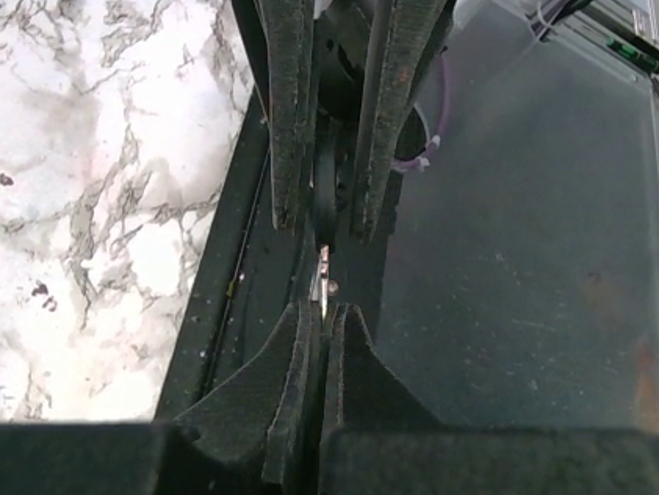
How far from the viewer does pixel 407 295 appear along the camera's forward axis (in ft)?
1.748

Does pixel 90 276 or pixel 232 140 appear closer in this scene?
pixel 90 276

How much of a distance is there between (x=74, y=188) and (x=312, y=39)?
35.2cm

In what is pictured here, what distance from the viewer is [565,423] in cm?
56.5

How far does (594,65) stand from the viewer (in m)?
0.810

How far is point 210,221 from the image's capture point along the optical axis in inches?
18.67

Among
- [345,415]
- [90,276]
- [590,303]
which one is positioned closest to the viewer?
[345,415]

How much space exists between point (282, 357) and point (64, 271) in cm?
34.8

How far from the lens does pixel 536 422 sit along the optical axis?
0.549m

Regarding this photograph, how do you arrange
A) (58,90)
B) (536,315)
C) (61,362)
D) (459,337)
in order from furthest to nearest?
(536,315)
(459,337)
(58,90)
(61,362)

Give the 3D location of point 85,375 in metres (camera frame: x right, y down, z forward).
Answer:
(-0.155, 0.081, 0.397)

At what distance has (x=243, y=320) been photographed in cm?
45.9

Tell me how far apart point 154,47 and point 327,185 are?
0.419 meters

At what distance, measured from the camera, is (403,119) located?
13.8 centimetres

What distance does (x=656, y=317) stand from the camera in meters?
0.685

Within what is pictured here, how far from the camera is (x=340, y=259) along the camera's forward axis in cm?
51.3

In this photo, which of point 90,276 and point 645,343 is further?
point 645,343

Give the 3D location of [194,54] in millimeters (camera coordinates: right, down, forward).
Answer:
(-114, -164, 521)

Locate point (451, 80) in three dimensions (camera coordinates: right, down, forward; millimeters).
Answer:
(133, -181, 659)

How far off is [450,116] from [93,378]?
16.84 inches

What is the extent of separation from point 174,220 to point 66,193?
76 millimetres

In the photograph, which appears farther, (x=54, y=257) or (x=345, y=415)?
(x=54, y=257)

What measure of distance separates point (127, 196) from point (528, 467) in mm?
449
